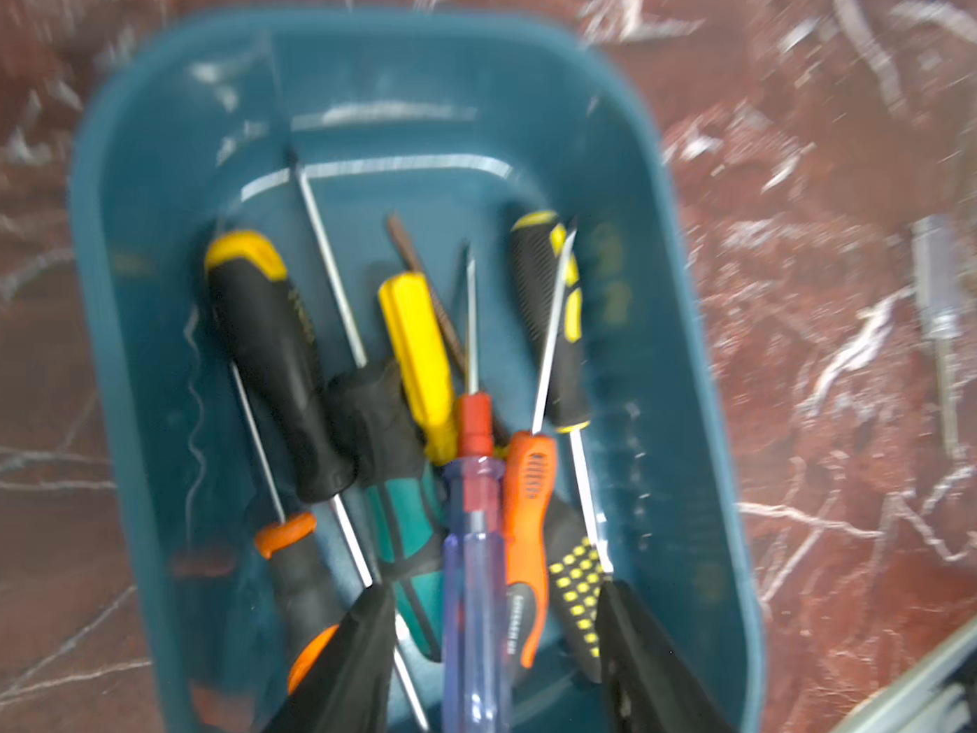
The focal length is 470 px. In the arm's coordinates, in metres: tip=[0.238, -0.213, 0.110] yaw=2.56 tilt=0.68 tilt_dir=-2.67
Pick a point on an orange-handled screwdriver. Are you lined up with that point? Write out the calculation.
Orange-handled screwdriver: pixel (530, 464)
Spot straight below the gripper: (418, 518)
Gap right in the picture ≈ 0.037 m
Gap up in the picture ≈ 0.016 m
Picture right, in the arm's axes = (cos(yaw), sin(yaw)) = (cos(2.56), sin(2.56)) = (-0.836, 0.549)
Picture up, in the arm's axes = (-sin(yaw), cos(yaw)) = (-0.549, -0.836)
Move = gap right · picture right + gap up · picture up = 0.037 · (-0.836, 0.549) + 0.016 · (-0.549, -0.836) = (-0.040, 0.007) m
Target = tip + move = (0.238, -0.213) + (-0.040, 0.007) = (0.198, -0.206) m
Length of the move = √((-0.040)² + 0.007²) = 0.041 m
Lined up (within 0.02 m)? 0.041 ≥ 0.02, so no
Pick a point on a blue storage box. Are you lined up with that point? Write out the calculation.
Blue storage box: pixel (451, 119)
Spot straight below the gripper: (418, 518)
Gap right in the picture ≈ 0.011 m
Gap up in the picture ≈ 0.135 m
Picture right, in the arm's axes = (cos(yaw), sin(yaw)) = (cos(2.56), sin(2.56)) = (-0.836, 0.549)
Picture up, in the arm's axes = (-sin(yaw), cos(yaw)) = (-0.549, -0.836)
Move = gap right · picture right + gap up · picture up = 0.011 · (-0.836, 0.549) + 0.135 · (-0.549, -0.836) = (-0.083, -0.107) m
Target = tip + move = (0.238, -0.213) + (-0.083, -0.107) = (0.155, -0.320) m
Length of the move = √((-0.083)² + (-0.107)²) = 0.135 m
Lined up (within 0.02 m)? 0.135 ≥ 0.02, so no
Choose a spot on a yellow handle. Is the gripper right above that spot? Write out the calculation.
Yellow handle: pixel (405, 294)
Spot straight below the gripper: (418, 518)
Gap right in the picture ≈ -0.005 m
Gap up in the picture ≈ 0.072 m
Picture right, in the arm's axes = (cos(yaw), sin(yaw)) = (cos(2.56), sin(2.56)) = (-0.836, 0.549)
Picture up, in the arm's axes = (-sin(yaw), cos(yaw)) = (-0.549, -0.836)
Move = gap right · picture right + gap up · picture up = -0.005 · (-0.836, 0.549) + 0.072 · (-0.549, -0.836) = (-0.035, -0.063) m
Target = tip + move = (0.238, -0.213) + (-0.035, -0.063) = (0.203, -0.276) m
Length of the move = √((-0.035)² + (-0.063)²) = 0.072 m
Lined up (within 0.02 m)? 0.072 ≥ 0.02, so no
